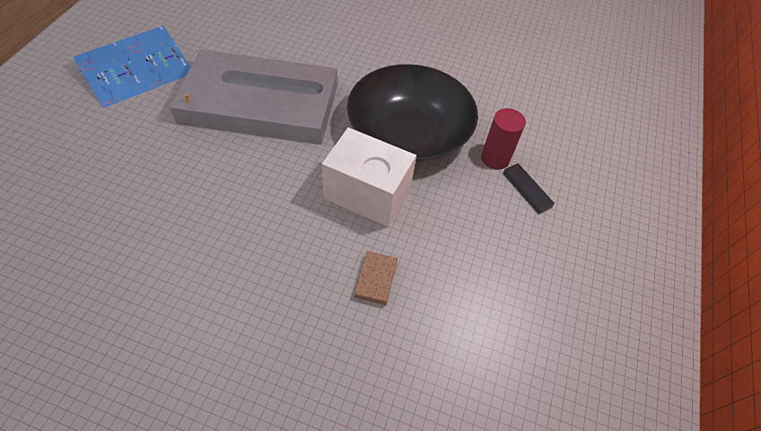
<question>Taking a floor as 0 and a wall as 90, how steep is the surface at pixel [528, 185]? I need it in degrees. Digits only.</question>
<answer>0</answer>
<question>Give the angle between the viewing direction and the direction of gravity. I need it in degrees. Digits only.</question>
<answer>34</answer>
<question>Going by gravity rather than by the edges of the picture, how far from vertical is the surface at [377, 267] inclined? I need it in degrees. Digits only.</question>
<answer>90</answer>
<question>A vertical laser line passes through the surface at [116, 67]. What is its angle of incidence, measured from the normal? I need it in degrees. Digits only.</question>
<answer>14</answer>
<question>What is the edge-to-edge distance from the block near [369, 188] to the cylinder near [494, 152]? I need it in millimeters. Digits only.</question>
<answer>118</answer>
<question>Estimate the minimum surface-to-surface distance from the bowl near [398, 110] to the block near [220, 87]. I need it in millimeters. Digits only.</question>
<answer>31</answer>
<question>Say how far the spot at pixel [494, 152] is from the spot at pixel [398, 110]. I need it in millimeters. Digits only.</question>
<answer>163</answer>
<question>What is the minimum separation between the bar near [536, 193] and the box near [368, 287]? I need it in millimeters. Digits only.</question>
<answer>204</answer>
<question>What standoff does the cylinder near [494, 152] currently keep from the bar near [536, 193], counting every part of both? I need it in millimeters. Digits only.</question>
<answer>6</answer>
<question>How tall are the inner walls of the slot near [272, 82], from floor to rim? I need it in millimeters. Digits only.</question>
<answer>13</answer>
